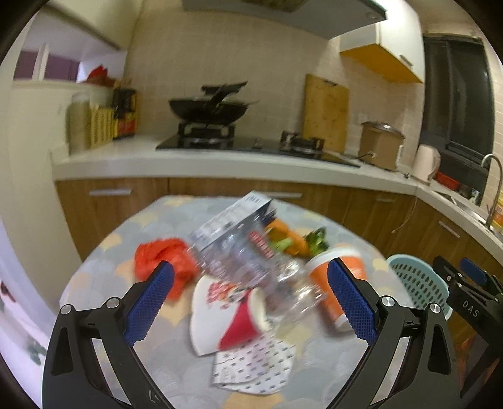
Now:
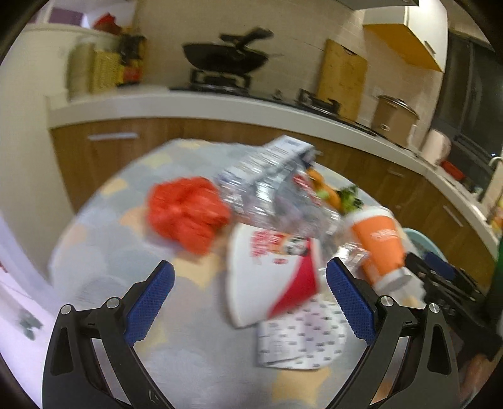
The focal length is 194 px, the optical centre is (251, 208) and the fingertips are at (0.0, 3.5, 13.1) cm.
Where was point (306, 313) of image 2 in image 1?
[254, 347]
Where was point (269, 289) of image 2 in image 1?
[218, 328]
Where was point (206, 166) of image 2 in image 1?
[187, 222]
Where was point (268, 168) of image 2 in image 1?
[230, 226]
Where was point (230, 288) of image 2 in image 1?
[192, 326]
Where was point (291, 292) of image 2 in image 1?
[233, 331]
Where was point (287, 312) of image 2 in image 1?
[239, 346]
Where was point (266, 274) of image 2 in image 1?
[216, 317]
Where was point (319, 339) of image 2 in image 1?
[259, 370]
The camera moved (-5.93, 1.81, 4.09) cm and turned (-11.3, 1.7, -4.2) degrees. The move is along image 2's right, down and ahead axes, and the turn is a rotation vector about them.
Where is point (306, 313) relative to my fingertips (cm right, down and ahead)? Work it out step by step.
In image 1: (254, 347)
Lens distortion: too large to triangulate
Depth: about 15.0 cm
Right of the camera: about 4.9 cm
Down from the camera: about 9.3 cm
From the fingertips = (right, down, depth) - fingertips = (4.9, 9.3, 15.0) - (0.0, 3.5, 13.1) = (4.9, 5.8, 1.9) cm
Would closing now pinch that exact spot? no
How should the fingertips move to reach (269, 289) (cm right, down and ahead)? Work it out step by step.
In image 1: (218, 328)
Lens distortion: too large to triangulate
Depth: about 14.0 cm
Right of the camera: about 1.4 cm
Down from the camera: about 6.2 cm
From the fingertips = (right, down, depth) - fingertips = (1.4, 6.2, 14.0) - (0.0, 3.5, 13.1) = (1.4, 2.7, 0.9) cm
Would closing now pinch that exact spot? no
